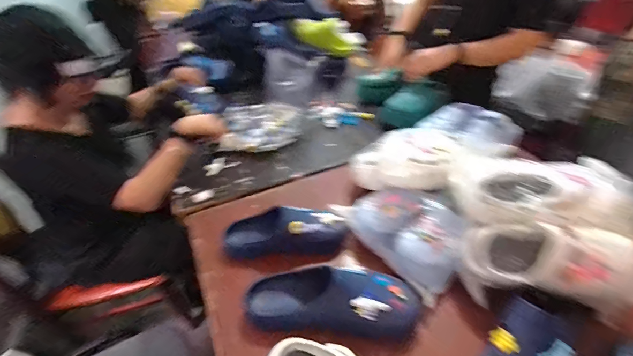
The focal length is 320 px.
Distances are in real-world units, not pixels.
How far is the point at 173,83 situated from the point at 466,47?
3.148 ft

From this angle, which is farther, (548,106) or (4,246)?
(548,106)

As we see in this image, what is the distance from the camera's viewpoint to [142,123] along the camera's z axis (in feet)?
4.638

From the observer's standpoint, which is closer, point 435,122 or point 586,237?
point 586,237

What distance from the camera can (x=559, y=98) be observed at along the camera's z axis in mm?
1563

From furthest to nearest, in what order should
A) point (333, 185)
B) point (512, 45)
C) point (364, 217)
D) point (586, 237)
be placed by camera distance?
point (512, 45) > point (333, 185) > point (364, 217) > point (586, 237)

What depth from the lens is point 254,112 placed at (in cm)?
107.4

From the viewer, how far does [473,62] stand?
0.992 m

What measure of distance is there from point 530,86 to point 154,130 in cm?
184.2

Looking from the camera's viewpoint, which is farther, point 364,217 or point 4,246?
point 4,246

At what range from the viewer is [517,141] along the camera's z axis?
90.7 cm

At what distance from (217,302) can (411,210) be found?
16.87 inches

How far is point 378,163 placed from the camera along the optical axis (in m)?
0.732

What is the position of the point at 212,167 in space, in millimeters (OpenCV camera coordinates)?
(-296, -31, 905)

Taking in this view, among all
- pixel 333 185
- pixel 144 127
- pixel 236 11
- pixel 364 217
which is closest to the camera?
pixel 364 217

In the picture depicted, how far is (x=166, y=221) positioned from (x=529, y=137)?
1830 mm

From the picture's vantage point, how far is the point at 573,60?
1.486m

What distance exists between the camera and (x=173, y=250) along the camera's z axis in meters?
1.246

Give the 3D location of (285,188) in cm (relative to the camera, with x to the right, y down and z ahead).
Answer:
(-8.3, 2.8, 86.0)

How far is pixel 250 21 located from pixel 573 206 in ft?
4.018

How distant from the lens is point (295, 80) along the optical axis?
3.654 feet

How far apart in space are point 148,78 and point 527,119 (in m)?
1.864

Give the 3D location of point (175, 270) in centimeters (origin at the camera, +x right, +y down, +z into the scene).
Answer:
(-57.8, 38.0, 131.2)
